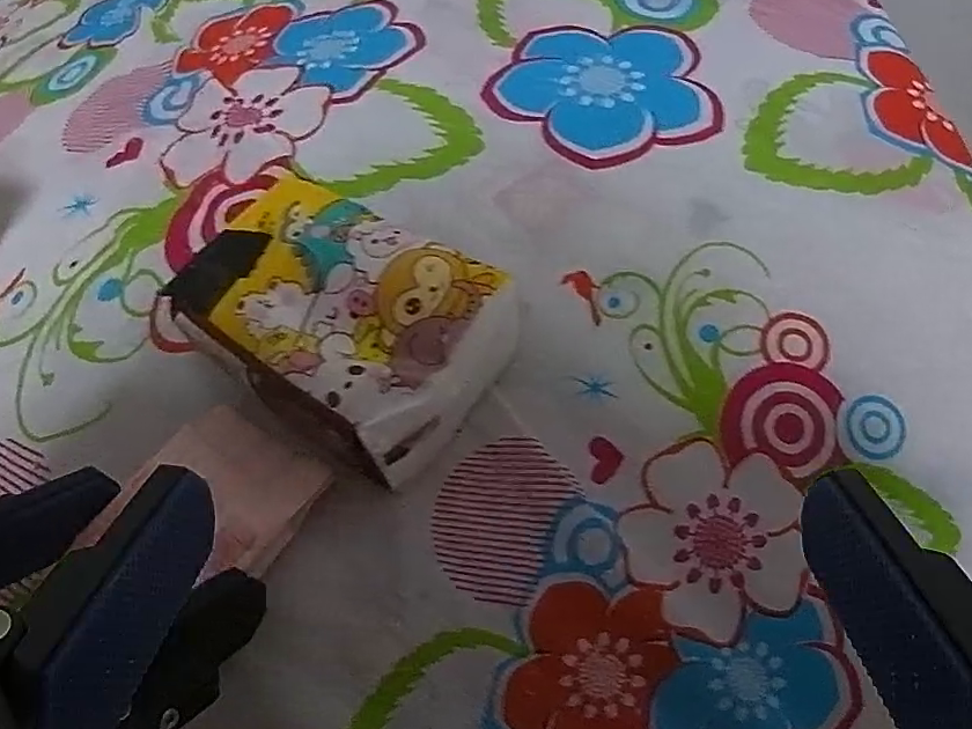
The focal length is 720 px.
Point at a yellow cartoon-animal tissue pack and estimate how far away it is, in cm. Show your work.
Position in the image: (360, 326)
Opposite edges: (275, 409), (408, 229)
Size in the image = sqrt((408 - 275)**2 + (409 - 229)**2) = 224 px
True size ~ 5.0 cm
Depth = focal length * true size / size in the image = 720 * 5.0 / 224 = 16.1 cm
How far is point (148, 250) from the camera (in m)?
0.204
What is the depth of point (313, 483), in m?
0.142
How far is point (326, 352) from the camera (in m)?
0.144
